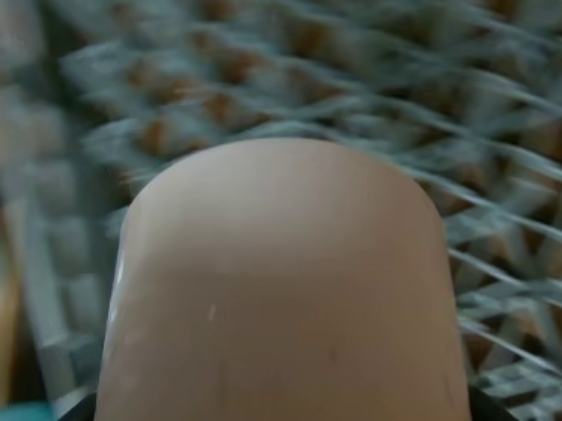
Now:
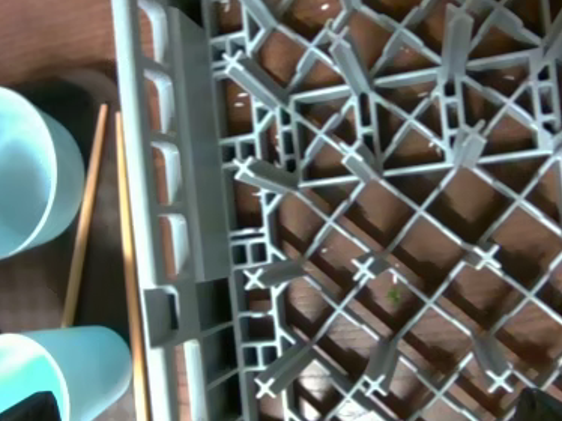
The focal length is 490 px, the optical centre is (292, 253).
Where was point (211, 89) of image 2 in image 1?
[95, 171]
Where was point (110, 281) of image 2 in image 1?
[31, 362]
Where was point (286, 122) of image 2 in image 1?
hidden
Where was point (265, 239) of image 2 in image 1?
hidden
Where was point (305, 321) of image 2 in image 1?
hidden
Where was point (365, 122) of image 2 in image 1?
hidden
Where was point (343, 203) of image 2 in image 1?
hidden
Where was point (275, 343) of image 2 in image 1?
hidden
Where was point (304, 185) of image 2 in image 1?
hidden
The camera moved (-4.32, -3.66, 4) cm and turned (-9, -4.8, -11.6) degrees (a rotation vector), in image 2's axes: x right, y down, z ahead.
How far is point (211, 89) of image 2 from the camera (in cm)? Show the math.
Same point in image 1: (95, 171)
Lens distortion: small
Without the rotation = (95, 171) rotated by (9, 4.8, 11.6) degrees = (162, 58)
Disparity in x = 162 - 211 = -49 px
Pixels from centre = 162 - 292 = -130 px
Depth = (focal length * move right - pixels from centre * move ahead) / disparity = (490 * (-4.32) - (-130) * 4) / (-49) = (-2116.8 - (-520)) / (-49) = -1596.8 / (-49) = 32.6 cm
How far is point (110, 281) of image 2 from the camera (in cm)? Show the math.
Same point in image 1: (31, 362)
Lens distortion: small
Without the rotation = (31, 362) rotated by (9, 4.8, 11.6) degrees = (77, 234)
Disparity in y = 234 - 281 = -47 px
Pixels from centre = 234 - 253 = -19 px
Depth = (focal length * move down - pixels from centre * move ahead) / disparity = (490 * (-3.66) - (-19) * 4) / (-47) = (-1793.4 - (-76)) / (-47) = -1717.4 / (-47) = 36.5 cm
